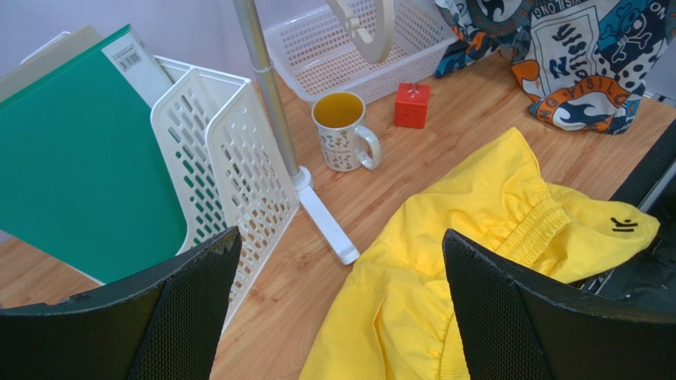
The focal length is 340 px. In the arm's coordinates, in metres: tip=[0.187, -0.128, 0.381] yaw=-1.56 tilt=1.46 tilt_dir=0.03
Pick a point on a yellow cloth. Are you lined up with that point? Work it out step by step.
Yellow cloth: at (388, 336)
Spot straight below the gripper: (373, 356)
Offset right in the image ≈ 0.019 m
Offset up in the image ≈ 0.017 m
Image right, in the arm's axes = (cos(yaw), sin(yaw)) = (cos(-1.56), sin(-1.56)) = (0.011, -1.000)
Image up, in the arm's axes = (-sin(yaw), cos(yaw)) = (1.000, 0.011)
Move = offset right × image right + offset up × image up = 0.019 × (0.011, -1.000) + 0.017 × (1.000, 0.011) = (0.017, -0.019) m
Goal = tip + move = (0.187, -0.128) + (0.017, -0.019) = (0.204, -0.147) m
Distance to move = √(0.017² + (-0.019)²) = 0.025 m
Lined up (within 0.02 m)? 0.025 ≥ 0.02, so no
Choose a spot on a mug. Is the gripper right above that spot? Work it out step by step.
Mug: at (348, 139)
Spot straight below the gripper: (373, 356)
Offset right in the image ≈ -0.027 m
Offset up in the image ≈ 0.314 m
Image right, in the arm's axes = (cos(yaw), sin(yaw)) = (cos(-1.56), sin(-1.56)) = (0.011, -1.000)
Image up, in the arm's axes = (-sin(yaw), cos(yaw)) = (1.000, 0.011)
Move = offset right × image right + offset up × image up = -0.027 × (0.011, -1.000) + 0.314 × (1.000, 0.011) = (0.314, 0.030) m
Goal = tip + move = (0.187, -0.128) + (0.314, 0.030) = (0.501, -0.098) m
Distance to move = √(0.314² + 0.030²) = 0.315 m
Lined up (within 0.02 m)? 0.315 ≥ 0.02, so no
